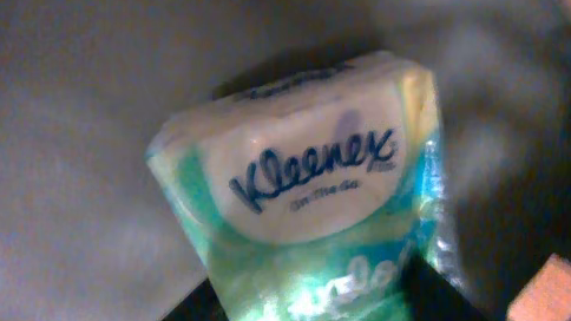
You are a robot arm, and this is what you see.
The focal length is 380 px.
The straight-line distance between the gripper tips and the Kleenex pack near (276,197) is 1.5 in.
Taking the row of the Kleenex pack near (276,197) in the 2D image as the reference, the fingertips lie below it.
